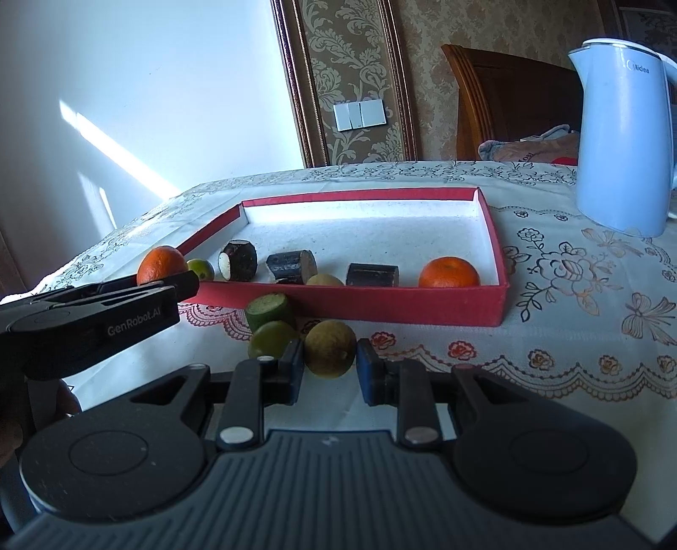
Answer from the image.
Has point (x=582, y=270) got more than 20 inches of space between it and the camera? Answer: no
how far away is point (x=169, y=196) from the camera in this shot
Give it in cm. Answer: Roughly 93.8 centimeters from the viewpoint.
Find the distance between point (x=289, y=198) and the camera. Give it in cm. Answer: Around 40.6 centimeters.
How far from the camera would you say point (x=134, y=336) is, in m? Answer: Approximately 0.117 meters.
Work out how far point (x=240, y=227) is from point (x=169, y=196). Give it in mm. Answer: Just about 682 millimeters.
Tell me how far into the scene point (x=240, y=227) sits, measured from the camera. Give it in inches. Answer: It's 16.8 inches away.
